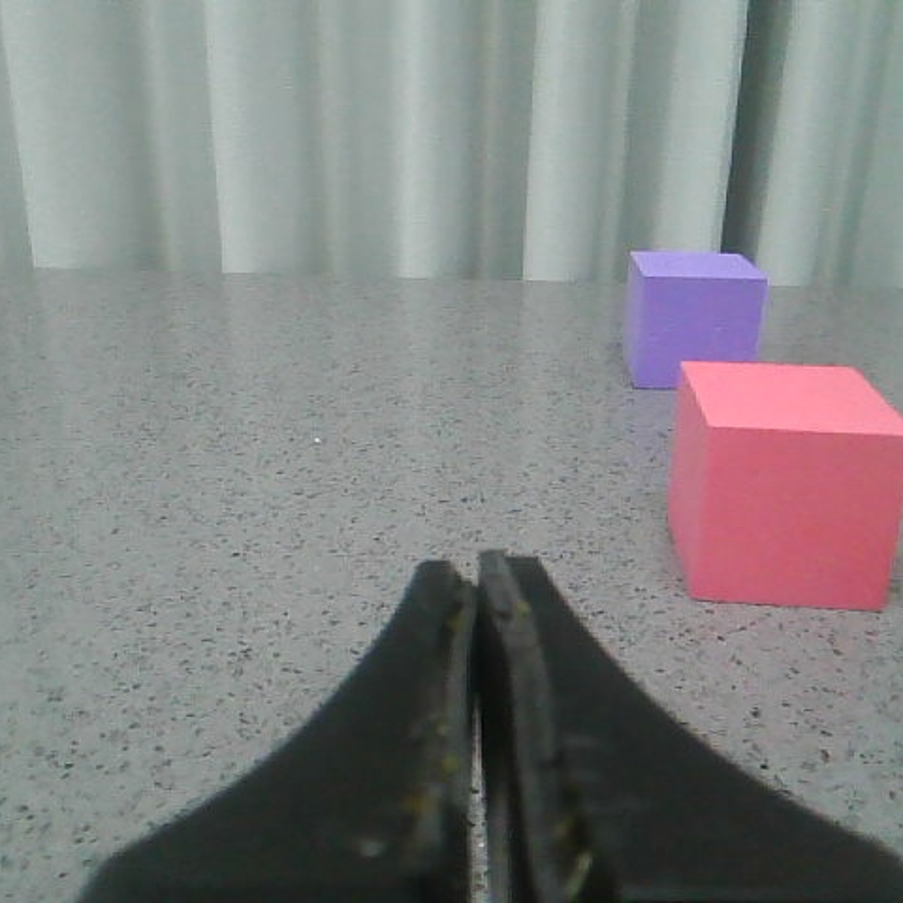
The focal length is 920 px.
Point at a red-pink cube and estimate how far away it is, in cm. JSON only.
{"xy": [792, 456], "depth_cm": 27.1}
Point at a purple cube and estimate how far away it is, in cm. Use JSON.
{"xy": [695, 301], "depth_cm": 45.3}
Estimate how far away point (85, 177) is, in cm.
68.0
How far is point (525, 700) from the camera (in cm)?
8.4
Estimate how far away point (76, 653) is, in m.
0.262
